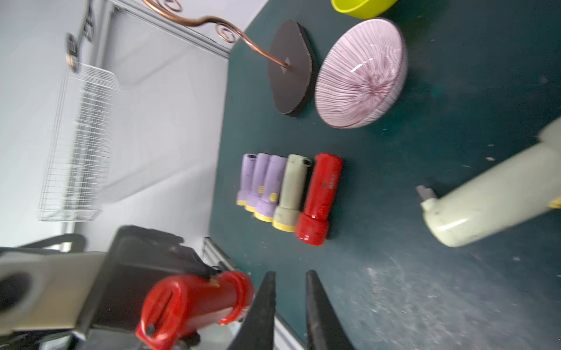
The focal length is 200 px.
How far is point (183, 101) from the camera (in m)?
0.74
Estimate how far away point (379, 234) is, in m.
0.24
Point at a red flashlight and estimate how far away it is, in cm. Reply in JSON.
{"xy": [312, 226], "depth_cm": 27.7}
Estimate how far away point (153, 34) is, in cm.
68.9
